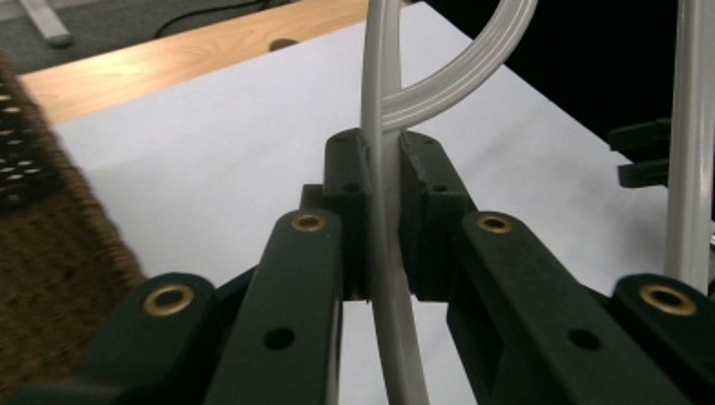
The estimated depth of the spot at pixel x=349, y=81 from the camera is 47.3 cm.
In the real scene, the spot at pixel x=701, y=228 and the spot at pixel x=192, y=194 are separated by 33.4 cm, point to point.
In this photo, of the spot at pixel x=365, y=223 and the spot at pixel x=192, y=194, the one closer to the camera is the spot at pixel x=365, y=223.
